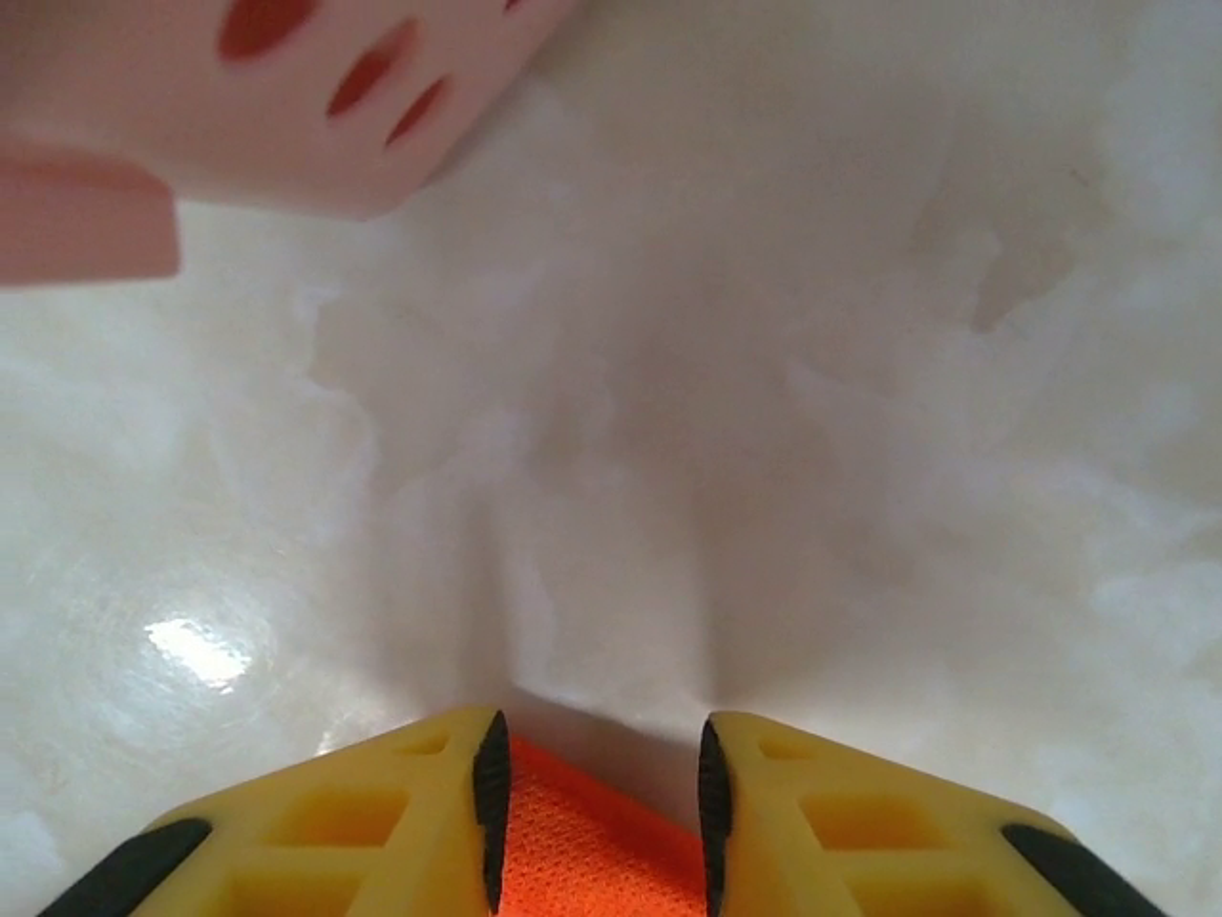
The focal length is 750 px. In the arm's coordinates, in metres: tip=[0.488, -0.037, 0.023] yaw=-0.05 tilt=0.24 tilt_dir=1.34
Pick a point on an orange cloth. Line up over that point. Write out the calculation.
Orange cloth: pixel (587, 854)
Where the gripper would land: (602, 709)
Error right in the picture ≈ -0.002 m
Error up in the picture ≈ -0.020 m
Picture right, in the arm's axes = (cos(yaw), sin(yaw)) = (cos(-0.05), sin(-0.05)) = (0.999, -0.050)
Picture up, in the arm's axes = (-sin(yaw), cos(yaw)) = (0.050, 0.999)
Move = error right × picture right + error up × picture up = -0.002 × (0.999, -0.050) + (-0.020) × (0.050, 0.999) = (-0.003, -0.020) m
New position = tip + move = (0.488, -0.037) + (-0.003, -0.020) = (0.485, -0.057) m
Distance to move = √((-0.003)² + (-0.020)²) = 0.02022 m
Lined up before the move (within 0.02 m)? 0.02022 ≥ 0.02, so no
